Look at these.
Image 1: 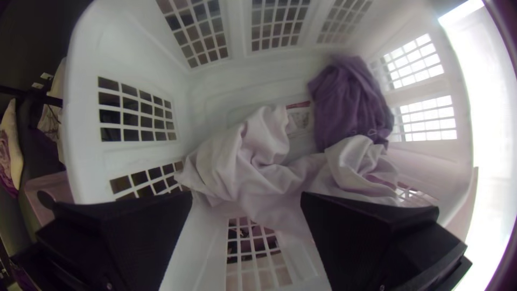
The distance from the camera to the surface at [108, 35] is 13.9 cm.
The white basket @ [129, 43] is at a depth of 17.6 cm.
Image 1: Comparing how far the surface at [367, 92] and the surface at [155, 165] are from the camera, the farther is the surface at [367, 92].
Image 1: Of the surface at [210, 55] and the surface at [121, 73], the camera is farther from the surface at [210, 55].
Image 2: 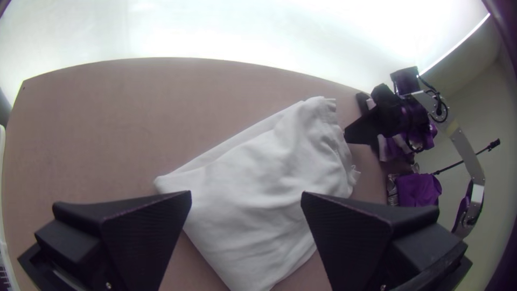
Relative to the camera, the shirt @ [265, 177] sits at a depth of 21.9 cm.
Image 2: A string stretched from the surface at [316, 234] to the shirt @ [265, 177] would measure 13.2 cm.
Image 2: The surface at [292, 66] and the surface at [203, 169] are 41.8 cm apart.
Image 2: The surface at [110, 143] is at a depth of 21.1 cm.
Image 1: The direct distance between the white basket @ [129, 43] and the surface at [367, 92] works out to 43.2 cm.
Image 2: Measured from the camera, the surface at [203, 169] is 21.3 cm away.
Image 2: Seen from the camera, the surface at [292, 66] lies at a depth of 48.6 cm.
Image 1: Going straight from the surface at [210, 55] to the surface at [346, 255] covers 36.6 cm.
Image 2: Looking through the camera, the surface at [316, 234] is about 8.8 cm away.
